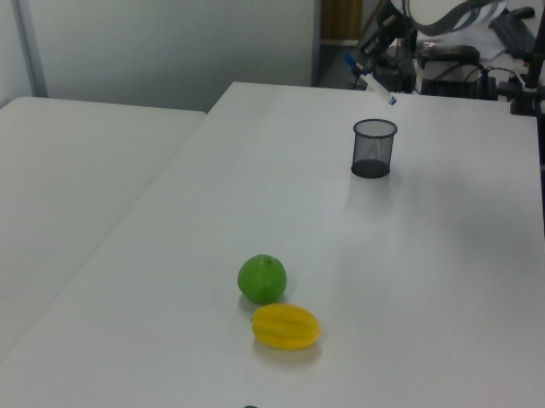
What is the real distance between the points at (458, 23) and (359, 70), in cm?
30.7
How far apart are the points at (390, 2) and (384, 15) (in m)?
0.024
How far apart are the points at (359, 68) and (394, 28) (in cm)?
12.5
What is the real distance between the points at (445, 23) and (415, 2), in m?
0.058
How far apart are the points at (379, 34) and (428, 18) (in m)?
0.207
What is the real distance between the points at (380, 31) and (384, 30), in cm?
1.0
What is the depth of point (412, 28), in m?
1.222
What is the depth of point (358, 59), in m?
1.303
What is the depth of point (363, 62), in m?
1.301
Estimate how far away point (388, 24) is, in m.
1.221
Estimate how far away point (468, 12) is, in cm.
101.3
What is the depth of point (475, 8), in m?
0.995
